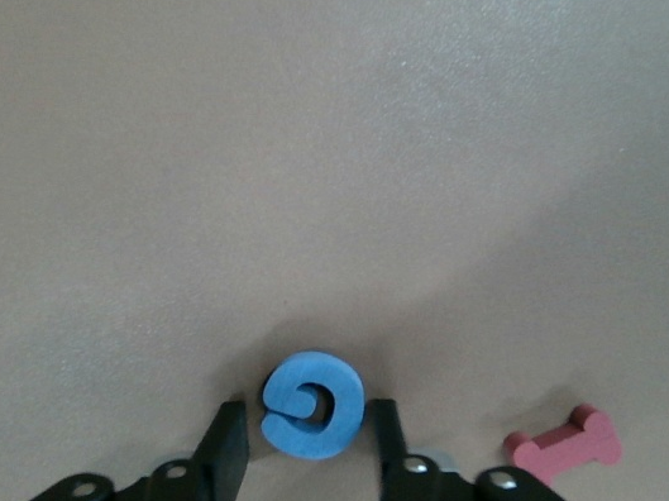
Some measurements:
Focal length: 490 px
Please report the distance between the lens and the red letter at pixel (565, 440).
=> 15.0 cm
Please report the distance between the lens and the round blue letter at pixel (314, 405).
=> 14.9 cm
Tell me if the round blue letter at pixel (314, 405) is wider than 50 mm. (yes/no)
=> no
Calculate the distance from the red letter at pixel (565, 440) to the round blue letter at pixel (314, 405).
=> 7.8 cm
